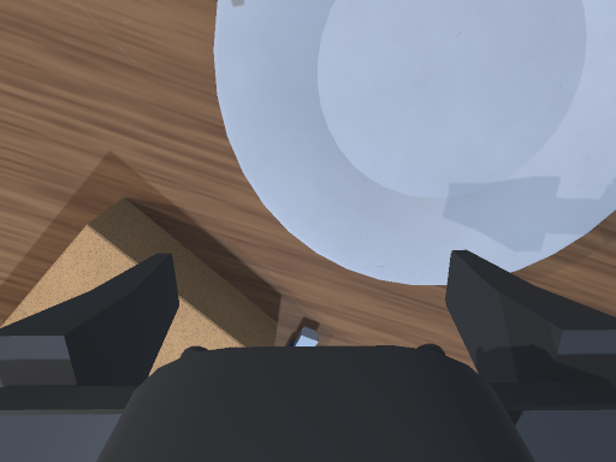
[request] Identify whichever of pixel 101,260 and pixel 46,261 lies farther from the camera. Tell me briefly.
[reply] Pixel 46,261 is deeper.
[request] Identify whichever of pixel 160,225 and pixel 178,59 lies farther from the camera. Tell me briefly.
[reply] Pixel 160,225 is deeper.
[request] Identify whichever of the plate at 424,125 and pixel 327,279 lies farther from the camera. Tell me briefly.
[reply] Pixel 327,279 is deeper.
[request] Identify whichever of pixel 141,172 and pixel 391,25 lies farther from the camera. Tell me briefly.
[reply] Pixel 141,172 is deeper.
